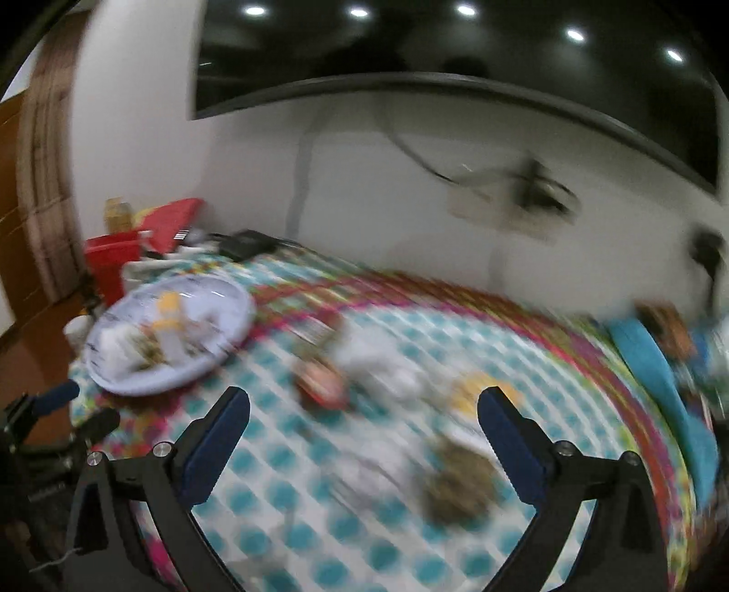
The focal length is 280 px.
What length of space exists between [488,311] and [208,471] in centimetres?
41.2

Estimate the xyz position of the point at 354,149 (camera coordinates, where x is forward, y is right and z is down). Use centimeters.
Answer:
(42.3, -1.5, -27.3)

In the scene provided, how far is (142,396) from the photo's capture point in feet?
0.732

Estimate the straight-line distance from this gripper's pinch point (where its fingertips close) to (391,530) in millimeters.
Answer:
123

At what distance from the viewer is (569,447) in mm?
61

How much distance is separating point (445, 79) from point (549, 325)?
382mm

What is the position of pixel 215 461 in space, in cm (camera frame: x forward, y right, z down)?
(7.3, -4.9, 5.0)

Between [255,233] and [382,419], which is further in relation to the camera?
[255,233]

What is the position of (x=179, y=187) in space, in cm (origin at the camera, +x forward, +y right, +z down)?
(62.6, -53.2, -35.3)

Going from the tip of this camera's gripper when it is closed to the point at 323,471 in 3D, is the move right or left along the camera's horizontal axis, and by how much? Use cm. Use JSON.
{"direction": "left", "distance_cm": 3.2}

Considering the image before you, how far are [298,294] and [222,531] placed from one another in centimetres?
33.5

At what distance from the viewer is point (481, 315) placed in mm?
389

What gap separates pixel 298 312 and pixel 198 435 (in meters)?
0.309

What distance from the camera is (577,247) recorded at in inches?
13.71

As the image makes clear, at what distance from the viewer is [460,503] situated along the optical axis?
5.34 inches

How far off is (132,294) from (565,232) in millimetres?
702

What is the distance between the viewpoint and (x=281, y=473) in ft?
0.613

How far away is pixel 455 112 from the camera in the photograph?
331 mm

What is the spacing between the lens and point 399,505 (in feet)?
0.557

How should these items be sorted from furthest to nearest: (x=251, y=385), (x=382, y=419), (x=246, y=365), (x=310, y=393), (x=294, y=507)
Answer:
(x=246, y=365)
(x=251, y=385)
(x=382, y=419)
(x=310, y=393)
(x=294, y=507)

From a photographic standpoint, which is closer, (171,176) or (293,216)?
(293,216)

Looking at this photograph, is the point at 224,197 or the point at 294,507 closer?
the point at 294,507

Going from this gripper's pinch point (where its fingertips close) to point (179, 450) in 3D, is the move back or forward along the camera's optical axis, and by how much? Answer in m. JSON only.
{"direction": "back", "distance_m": 0.066}

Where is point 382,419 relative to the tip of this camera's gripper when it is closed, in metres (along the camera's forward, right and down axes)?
(0.111, 0.016, 0.063)

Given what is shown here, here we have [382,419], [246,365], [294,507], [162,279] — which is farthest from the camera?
[162,279]

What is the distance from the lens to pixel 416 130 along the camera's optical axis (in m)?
0.370

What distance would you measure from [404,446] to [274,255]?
43.5 cm
